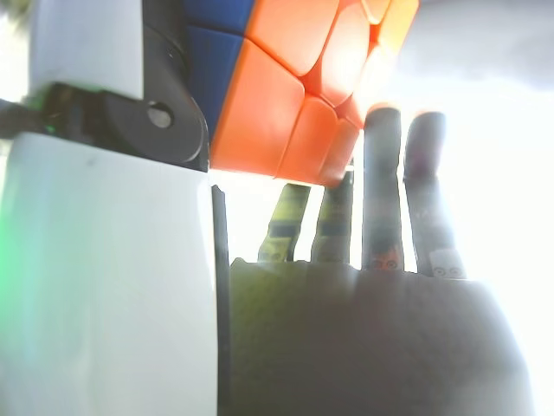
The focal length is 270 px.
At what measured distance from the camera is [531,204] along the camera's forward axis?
0.30 m

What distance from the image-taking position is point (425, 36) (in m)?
0.34

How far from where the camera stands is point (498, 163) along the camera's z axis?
0.32 metres

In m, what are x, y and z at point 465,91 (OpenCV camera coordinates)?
(0.210, -0.146, 0.326)

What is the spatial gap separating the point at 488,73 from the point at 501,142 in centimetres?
8.5

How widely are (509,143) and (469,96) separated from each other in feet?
0.24

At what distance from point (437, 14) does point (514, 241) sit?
301 millimetres

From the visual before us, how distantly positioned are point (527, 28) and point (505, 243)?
0.827 feet

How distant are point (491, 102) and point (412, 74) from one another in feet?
0.33

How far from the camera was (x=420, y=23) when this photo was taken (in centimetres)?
35.0

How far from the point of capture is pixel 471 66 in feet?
1.06

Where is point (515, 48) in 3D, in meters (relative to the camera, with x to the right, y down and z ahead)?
(0.258, -0.188, 0.303)

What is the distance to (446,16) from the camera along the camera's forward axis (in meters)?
0.34

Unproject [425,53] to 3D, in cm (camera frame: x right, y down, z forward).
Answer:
(17.0, -20.4, 34.5)

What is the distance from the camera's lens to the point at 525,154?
0.30m

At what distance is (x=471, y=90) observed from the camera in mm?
323

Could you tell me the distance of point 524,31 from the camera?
29.9cm
